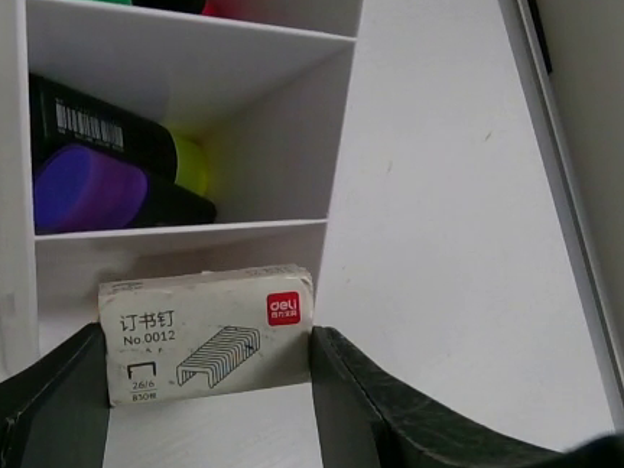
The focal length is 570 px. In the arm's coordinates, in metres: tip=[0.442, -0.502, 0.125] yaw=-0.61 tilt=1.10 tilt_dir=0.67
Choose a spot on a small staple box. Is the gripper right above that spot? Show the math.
Small staple box: at (210, 332)
Where the gripper would land: (212, 336)
Gap right in the picture ≈ -0.004 m
Gap up in the picture ≈ 0.001 m
Picture right, in the arm's axes = (cos(yaw), sin(yaw)) = (cos(-0.61), sin(-0.61)) = (0.820, -0.573)
Picture up, in the arm's axes = (-sin(yaw), cos(yaw)) = (0.573, 0.820)
Move = gap right × picture right + gap up × picture up = -0.004 × (0.820, -0.573) + 0.001 × (0.573, 0.820) = (-0.003, 0.003) m
Goal = tip + move = (0.442, -0.502) + (-0.003, 0.003) = (0.439, -0.499) m
Distance to move = √((-0.003)² + 0.003²) = 0.004 m
Lined up (within 0.02 m)? 0.004 < 0.02, so yes
